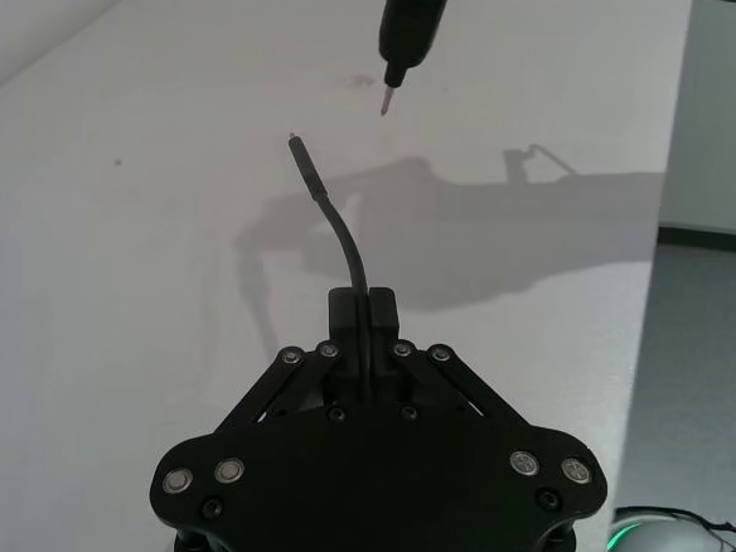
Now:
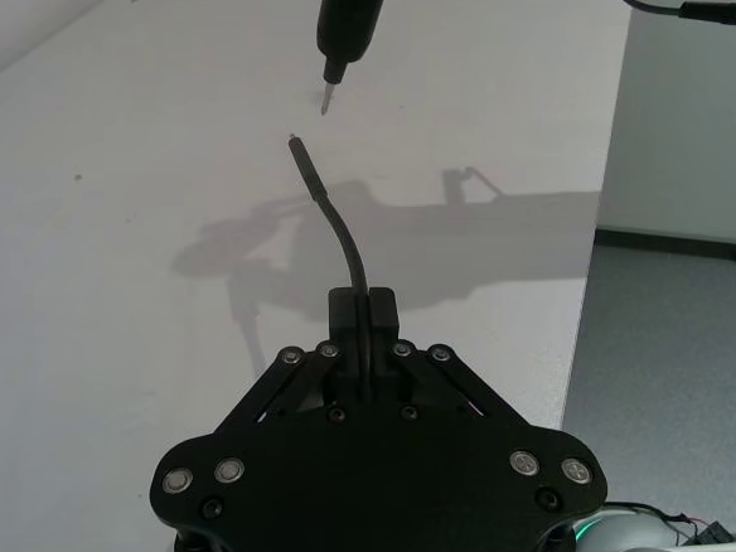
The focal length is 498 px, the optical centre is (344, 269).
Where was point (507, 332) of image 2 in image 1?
[571, 324]
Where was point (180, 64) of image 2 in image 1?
[221, 46]
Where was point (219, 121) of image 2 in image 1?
[262, 103]
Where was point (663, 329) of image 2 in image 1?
[714, 327]
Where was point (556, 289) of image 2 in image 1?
[621, 275]
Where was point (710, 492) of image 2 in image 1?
out of view
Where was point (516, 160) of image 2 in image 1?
[576, 142]
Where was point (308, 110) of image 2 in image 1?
[353, 91]
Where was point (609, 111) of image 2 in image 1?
[680, 89]
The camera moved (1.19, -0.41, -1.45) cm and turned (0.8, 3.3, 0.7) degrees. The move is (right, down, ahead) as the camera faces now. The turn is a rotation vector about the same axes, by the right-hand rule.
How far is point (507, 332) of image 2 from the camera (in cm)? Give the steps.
In image 1: (571, 324)
Lens distortion: small
Without the rotation = (571, 324) rotated by (-0.8, -3.3, -0.7) degrees = (538, 327)
Shift in x = 538 - 507 = 31 px
Pixels from centre = 538 - 344 = 194 px
Depth = (focal length * move right - pixels from centre * move ahead) / shift = (498 * 1.19 - 194 * (-1.45)) / 31 = (592.62 - (-281.3)) / 31 = 873.92 / 31 = 28.2 cm
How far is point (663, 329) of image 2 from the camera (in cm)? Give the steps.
In image 1: (714, 327)
Lens distortion: small
Without the rotation = (714, 327) rotated by (-0.8, -3.3, -0.7) degrees = (672, 327)
Shift in x = 672 - 663 = 9 px, too small to triangulate
Depth by eye ~ 108.7 cm
